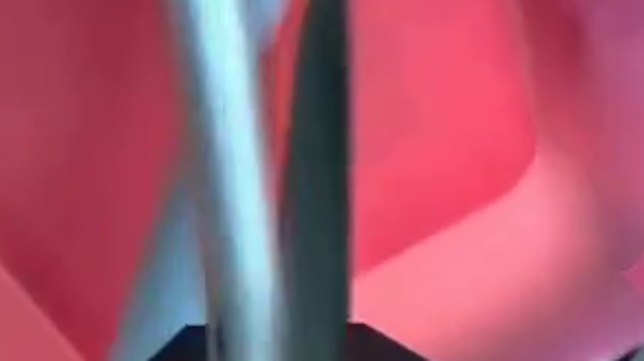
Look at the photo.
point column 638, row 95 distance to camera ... 8in
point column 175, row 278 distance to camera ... 5in
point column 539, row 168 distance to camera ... 10in
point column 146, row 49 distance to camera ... 7in
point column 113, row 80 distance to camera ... 7in
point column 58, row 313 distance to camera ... 8in
